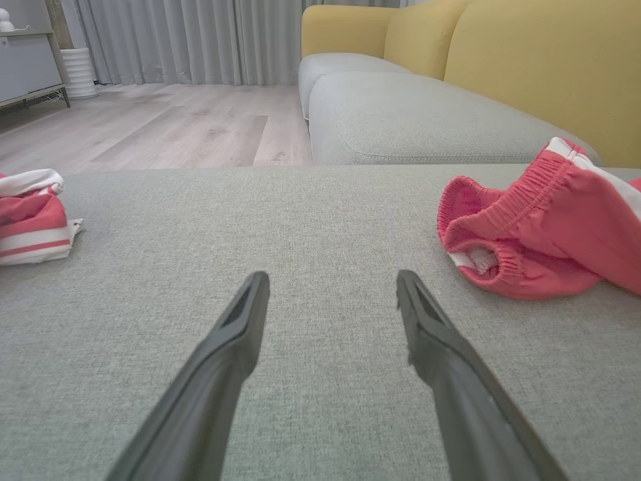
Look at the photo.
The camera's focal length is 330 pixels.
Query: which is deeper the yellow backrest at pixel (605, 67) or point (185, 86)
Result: Point (185, 86)
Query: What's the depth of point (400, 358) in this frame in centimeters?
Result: 16.5 centimetres
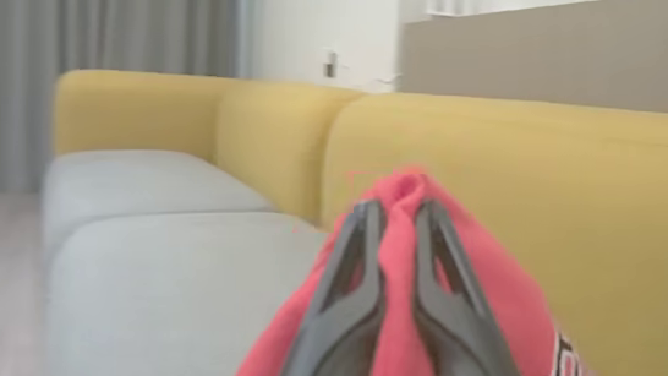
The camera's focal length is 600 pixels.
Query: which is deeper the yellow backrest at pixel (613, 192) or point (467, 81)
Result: Point (467, 81)
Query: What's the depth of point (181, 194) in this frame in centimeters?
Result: 165.5 centimetres
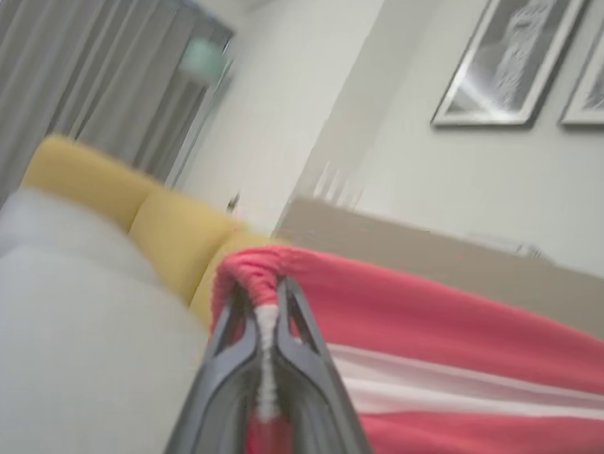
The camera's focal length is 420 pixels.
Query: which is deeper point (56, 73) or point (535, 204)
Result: Point (56, 73)
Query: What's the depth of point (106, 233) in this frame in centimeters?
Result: 182.5 centimetres
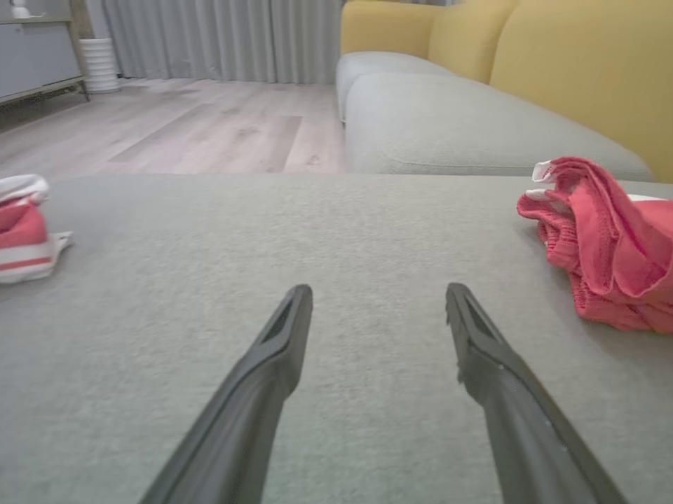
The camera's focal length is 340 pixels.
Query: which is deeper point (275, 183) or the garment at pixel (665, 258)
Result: Point (275, 183)
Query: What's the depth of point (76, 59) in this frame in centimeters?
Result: 234.3 centimetres
